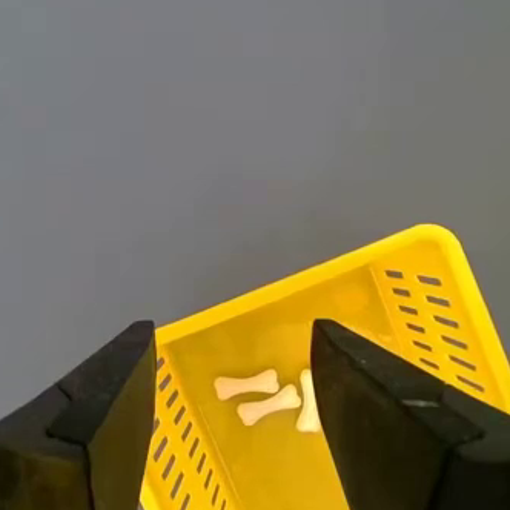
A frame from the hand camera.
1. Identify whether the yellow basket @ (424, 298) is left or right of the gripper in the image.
Right.
